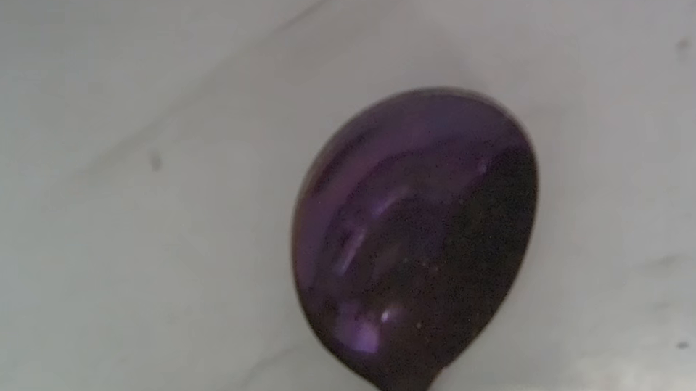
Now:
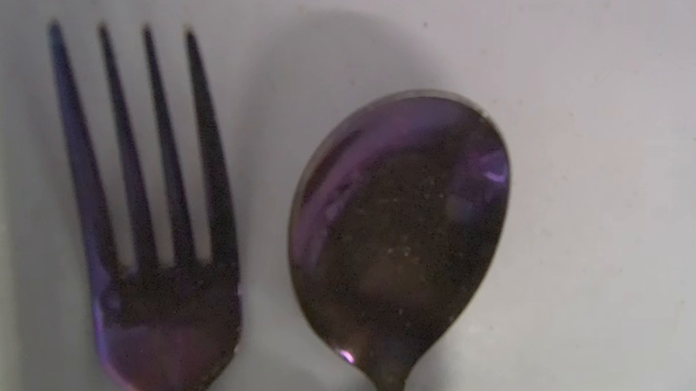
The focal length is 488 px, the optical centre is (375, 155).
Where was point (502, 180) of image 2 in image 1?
moved
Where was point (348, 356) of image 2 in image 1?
moved
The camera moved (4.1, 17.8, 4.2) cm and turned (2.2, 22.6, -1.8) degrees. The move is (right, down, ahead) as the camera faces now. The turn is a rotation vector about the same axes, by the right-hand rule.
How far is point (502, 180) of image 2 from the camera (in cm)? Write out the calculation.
In image 1: it moved, so can't triangulate
Depth ≈ 8.7 cm
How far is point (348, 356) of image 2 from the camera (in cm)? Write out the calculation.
In image 1: it moved, so can't triangulate
Depth ≈ 8.7 cm
